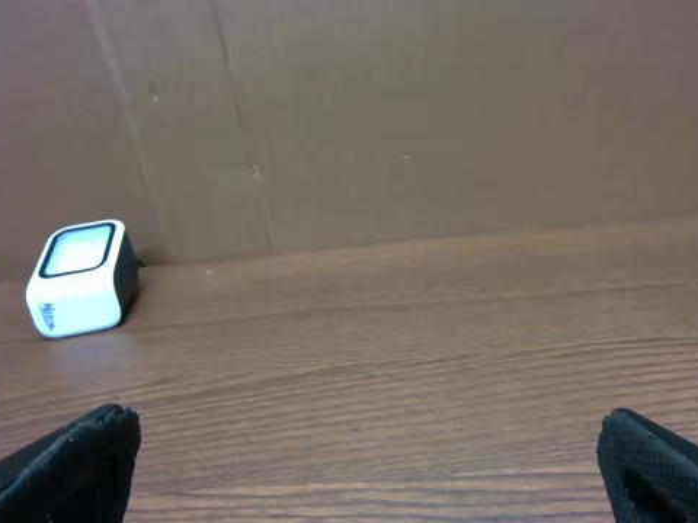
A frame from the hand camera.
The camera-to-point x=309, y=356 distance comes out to 435 millimetres.
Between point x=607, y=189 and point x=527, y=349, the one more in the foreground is point x=527, y=349.
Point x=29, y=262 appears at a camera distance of 701 millimetres.
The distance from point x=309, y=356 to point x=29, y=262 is 506 millimetres.
